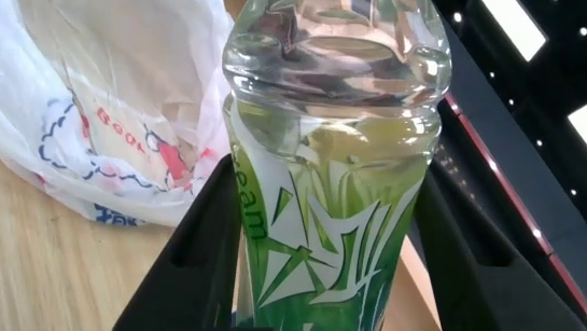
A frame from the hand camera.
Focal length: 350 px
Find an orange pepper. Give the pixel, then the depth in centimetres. not in view
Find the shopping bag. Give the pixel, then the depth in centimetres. (57, 100), 23 centimeters
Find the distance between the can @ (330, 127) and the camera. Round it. not in frame
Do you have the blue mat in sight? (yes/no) no
